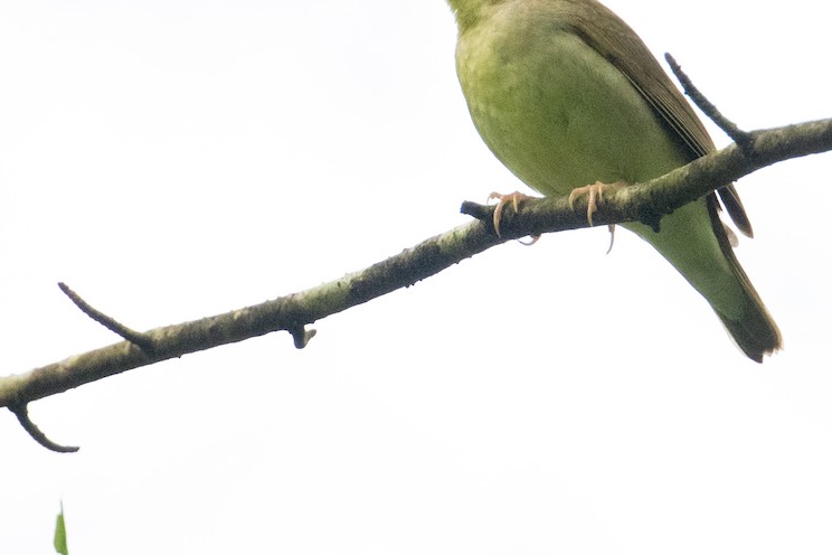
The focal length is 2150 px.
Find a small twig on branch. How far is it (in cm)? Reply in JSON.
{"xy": [110, 321], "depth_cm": 40.6}
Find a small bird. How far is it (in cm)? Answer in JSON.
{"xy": [588, 110], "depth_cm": 51.4}
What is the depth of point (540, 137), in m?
0.515
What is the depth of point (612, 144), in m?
0.514
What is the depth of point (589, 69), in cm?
52.1
